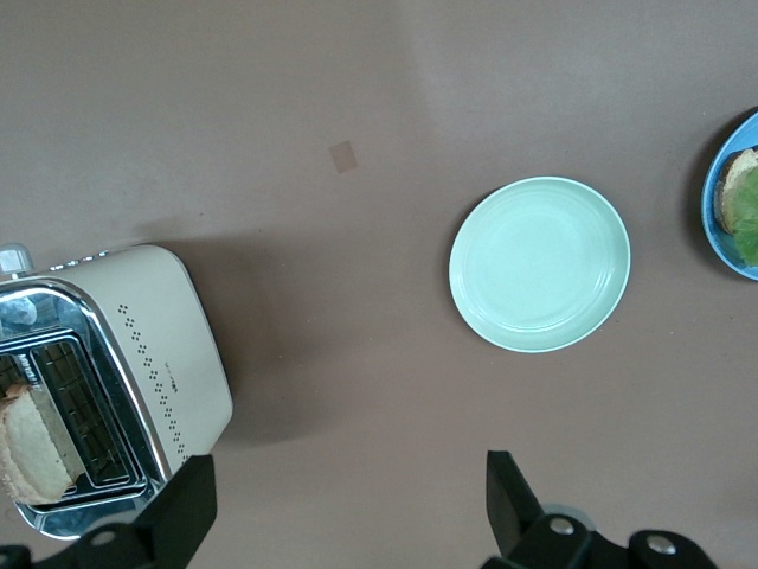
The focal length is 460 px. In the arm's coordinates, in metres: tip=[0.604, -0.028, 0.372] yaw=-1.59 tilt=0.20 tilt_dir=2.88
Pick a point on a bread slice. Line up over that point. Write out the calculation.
Bread slice: at (40, 462)
Spot straight below the gripper: (389, 252)
Gap right in the image ≈ -0.286 m
Gap up in the image ≈ -0.135 m
Image right, in the arm's axes = (cos(yaw), sin(yaw)) = (cos(-1.59), sin(-1.59)) = (-0.019, -1.000)
Image up, in the arm's axes = (-sin(yaw), cos(yaw)) = (1.000, -0.019)
Move = gap right × image right + gap up × image up = -0.286 × (-0.019, -1.000) + (-0.135) × (1.000, -0.019) = (-0.130, 0.289) m
Goal = tip + move = (0.604, -0.028) + (-0.130, 0.289) = (0.474, 0.261) m
Distance to move = √((-0.130)² + 0.289²) = 0.317 m
Lined up to begin with (within 0.02 m)? 0.317 ≥ 0.02, so no
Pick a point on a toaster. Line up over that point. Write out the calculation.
Toaster: at (107, 331)
Spot straight below the gripper: (389, 252)
Gap right in the image ≈ -0.228 m
Gap up in the image ≈ -0.028 m
Image right, in the arm's axes = (cos(yaw), sin(yaw)) = (cos(-1.59), sin(-1.59)) = (-0.019, -1.000)
Image up, in the arm's axes = (-sin(yaw), cos(yaw)) = (1.000, -0.019)
Move = gap right × image right + gap up × image up = -0.228 × (-0.019, -1.000) + (-0.028) × (1.000, -0.019) = (-0.024, 0.229) m
Goal = tip + move = (0.604, -0.028) + (-0.024, 0.229) = (0.580, 0.201) m
Distance to move = √((-0.024)² + 0.229²) = 0.230 m
Lined up to begin with (within 0.02 m)? 0.230 ≥ 0.02, so no
